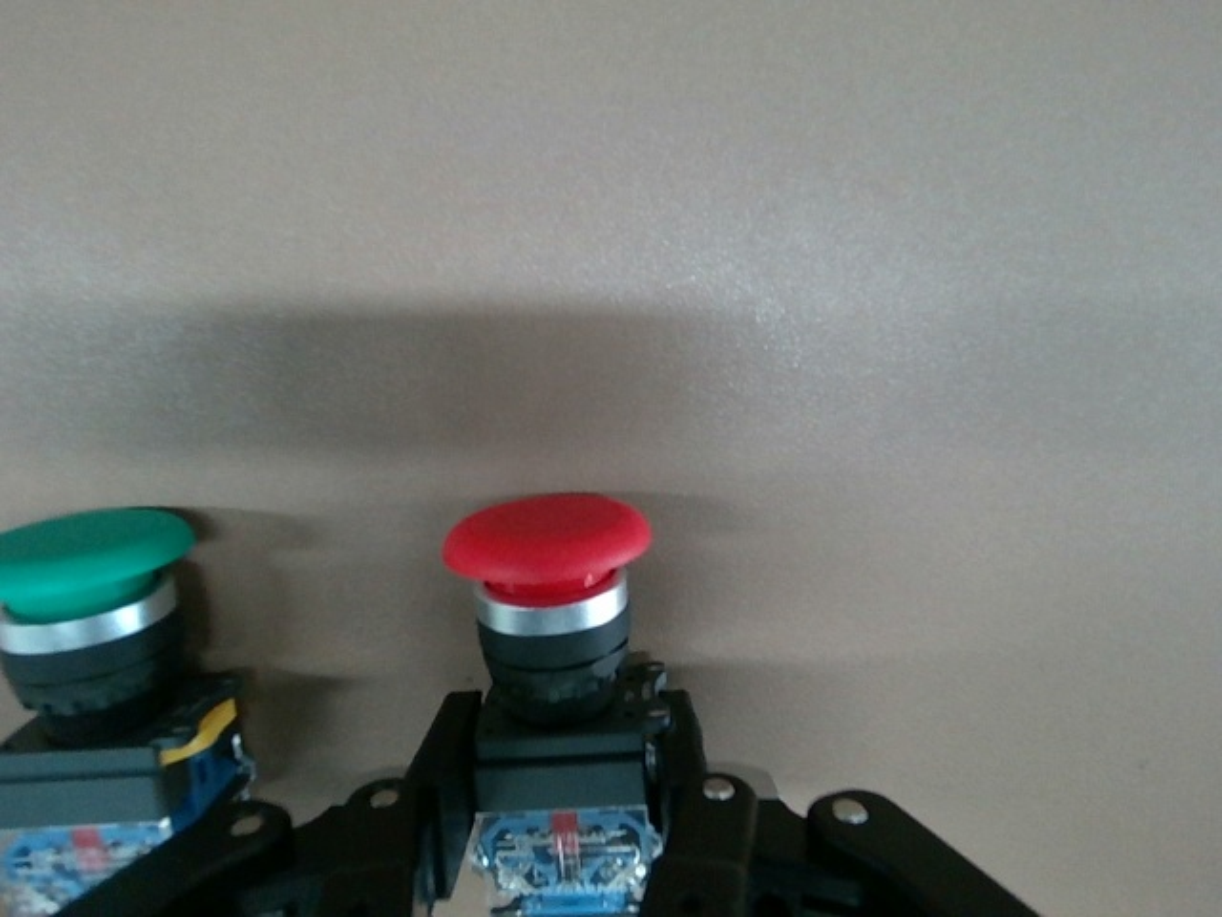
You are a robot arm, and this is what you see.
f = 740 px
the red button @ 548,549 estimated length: 3.9 centimeters
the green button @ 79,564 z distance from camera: 13.3 centimeters
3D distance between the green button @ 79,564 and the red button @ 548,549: 8.5 centimeters
